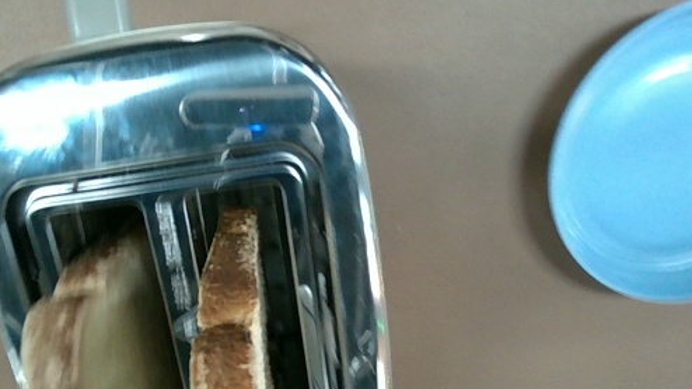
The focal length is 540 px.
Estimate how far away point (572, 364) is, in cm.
42.6
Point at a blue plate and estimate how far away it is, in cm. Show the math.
Position in the image: (635, 154)
Edge pixels: (633, 30), (633, 297)
Size in pixels = 297 - 30 = 267 px
Physical size ~ 18.0 cm
Depth = focal length * physical size / size in pixels = 540 * 18.0 / 267 = 36.4 cm
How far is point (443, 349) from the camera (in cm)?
42.1
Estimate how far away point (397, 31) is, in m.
0.35
